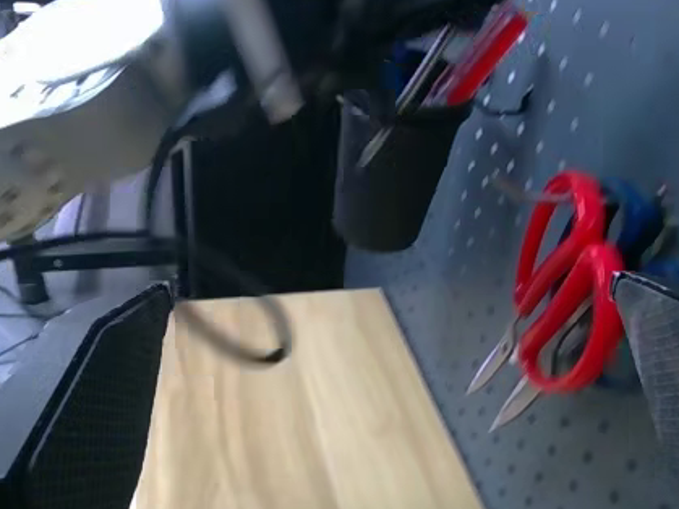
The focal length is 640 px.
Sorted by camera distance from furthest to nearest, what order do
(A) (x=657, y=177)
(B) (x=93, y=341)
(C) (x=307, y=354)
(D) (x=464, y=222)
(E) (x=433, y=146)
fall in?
(C) (x=307, y=354) > (D) (x=464, y=222) > (E) (x=433, y=146) > (A) (x=657, y=177) > (B) (x=93, y=341)

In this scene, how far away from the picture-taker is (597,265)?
0.817 ft

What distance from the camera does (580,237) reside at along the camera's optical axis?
25.8cm

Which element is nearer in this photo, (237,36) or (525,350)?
(237,36)

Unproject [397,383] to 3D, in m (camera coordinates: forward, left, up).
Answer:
(0.543, -0.050, -0.109)

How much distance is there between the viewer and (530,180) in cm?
36.4

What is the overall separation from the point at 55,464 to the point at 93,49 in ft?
0.62

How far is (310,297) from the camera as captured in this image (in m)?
0.63

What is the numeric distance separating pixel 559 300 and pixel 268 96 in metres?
0.15

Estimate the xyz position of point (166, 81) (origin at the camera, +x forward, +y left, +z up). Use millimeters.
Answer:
(225, 62, 61)

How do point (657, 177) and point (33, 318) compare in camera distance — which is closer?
point (657, 177)

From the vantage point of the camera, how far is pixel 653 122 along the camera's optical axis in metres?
0.27

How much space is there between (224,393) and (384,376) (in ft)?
0.45

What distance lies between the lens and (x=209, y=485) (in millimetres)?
441

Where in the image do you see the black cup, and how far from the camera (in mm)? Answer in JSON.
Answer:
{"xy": [384, 180], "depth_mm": 373}

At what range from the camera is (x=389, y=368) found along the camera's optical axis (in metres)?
0.56

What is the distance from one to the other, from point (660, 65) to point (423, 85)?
123 mm

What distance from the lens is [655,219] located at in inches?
10.12
